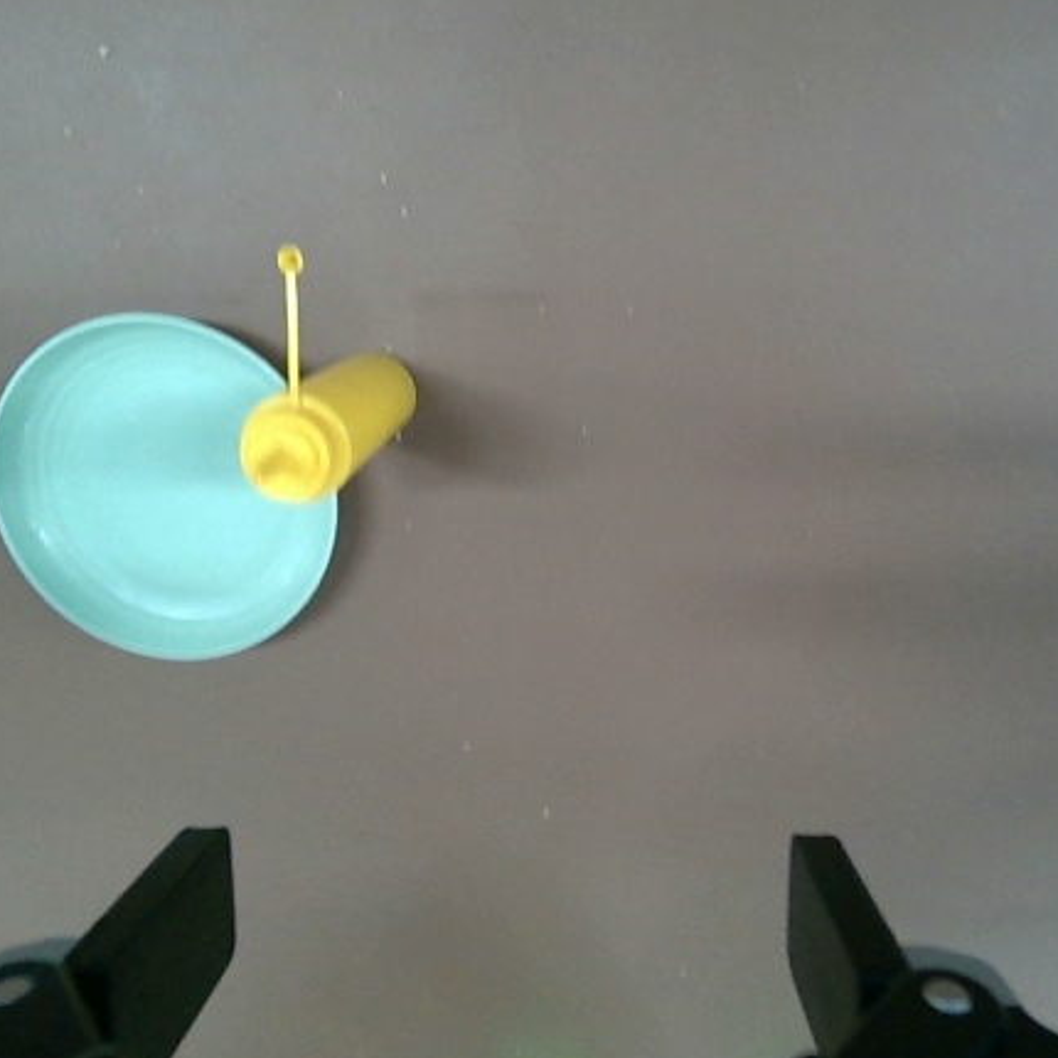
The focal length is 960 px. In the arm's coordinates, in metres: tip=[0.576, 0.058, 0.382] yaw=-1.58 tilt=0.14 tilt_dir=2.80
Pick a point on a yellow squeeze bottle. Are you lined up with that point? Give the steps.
Yellow squeeze bottle: pixel (316, 431)
Going straight down, the gripper lands at: (587, 447)
Offset right in the picture ≈ -0.105 m
Offset up in the picture ≈ 0.034 m
Picture right, in the arm's axes = (cos(yaw), sin(yaw)) = (cos(-1.58), sin(-1.58)) = (-0.009, -1.000)
Picture up, in the arm's axes = (-sin(yaw), cos(yaw)) = (1.000, -0.009)
Move = offset right × picture right + offset up × picture up = -0.105 × (-0.009, -1.000) + 0.034 × (1.000, -0.009) = (0.035, 0.105) m
Target = tip + move = (0.576, 0.058) + (0.035, 0.105) = (0.611, 0.163) m
Distance to move = √(0.035² + 0.105²) = 0.111 m
Lined up (within 0.02 m)? 0.111 ≥ 0.02, so no
